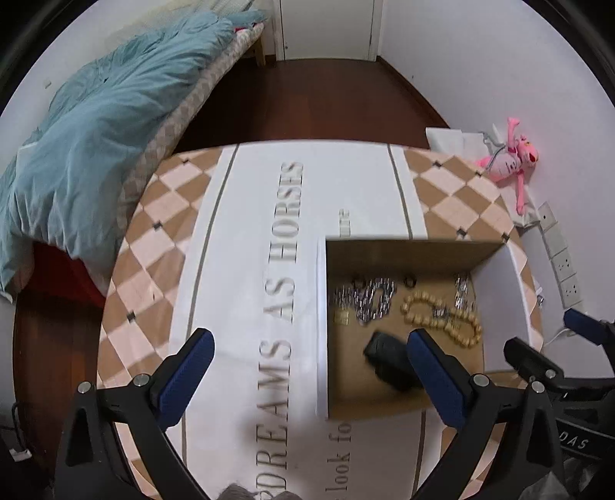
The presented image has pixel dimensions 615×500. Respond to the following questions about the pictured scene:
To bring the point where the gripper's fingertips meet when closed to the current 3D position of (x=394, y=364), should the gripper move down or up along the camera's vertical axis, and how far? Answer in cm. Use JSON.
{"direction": "down", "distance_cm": 3.5}

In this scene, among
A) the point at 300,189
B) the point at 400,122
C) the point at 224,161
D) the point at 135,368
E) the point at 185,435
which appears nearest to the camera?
the point at 185,435

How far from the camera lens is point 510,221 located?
25.4 cm

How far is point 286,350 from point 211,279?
10.4 centimetres

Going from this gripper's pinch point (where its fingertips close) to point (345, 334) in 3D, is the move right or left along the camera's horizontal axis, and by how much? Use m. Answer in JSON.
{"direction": "right", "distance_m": 0.033}

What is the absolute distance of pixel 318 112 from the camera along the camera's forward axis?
3.628 feet

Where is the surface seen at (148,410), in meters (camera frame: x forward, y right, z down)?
(0.050, -0.050, 0.046)

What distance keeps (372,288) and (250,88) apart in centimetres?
171.0

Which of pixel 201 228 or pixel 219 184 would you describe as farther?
pixel 219 184

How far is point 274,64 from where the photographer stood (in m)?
1.531

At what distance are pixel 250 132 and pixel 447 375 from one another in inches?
48.56

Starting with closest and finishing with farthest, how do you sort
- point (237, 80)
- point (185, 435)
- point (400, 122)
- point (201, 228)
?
point (185, 435) < point (201, 228) < point (400, 122) < point (237, 80)

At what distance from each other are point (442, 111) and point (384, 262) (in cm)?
132.7

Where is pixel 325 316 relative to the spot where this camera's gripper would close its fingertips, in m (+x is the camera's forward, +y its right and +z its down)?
(0.009, 0.010, -0.002)

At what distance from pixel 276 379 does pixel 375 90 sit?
172.9 cm

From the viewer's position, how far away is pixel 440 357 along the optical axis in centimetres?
8.0

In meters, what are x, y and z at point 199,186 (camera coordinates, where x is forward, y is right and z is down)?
(0.283, -0.147, -0.101)

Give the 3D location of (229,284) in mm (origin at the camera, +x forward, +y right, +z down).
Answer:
(225, -78, 22)

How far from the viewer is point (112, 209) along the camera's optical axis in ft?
0.851

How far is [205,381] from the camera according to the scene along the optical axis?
0.184 m

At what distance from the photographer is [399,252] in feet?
0.590

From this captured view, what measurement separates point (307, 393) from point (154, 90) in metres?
0.566

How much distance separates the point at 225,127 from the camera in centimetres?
107.2

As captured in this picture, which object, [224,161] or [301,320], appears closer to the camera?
[301,320]

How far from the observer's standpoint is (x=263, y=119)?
1084mm

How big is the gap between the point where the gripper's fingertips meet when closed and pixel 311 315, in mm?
82

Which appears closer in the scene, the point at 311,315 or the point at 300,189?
the point at 311,315
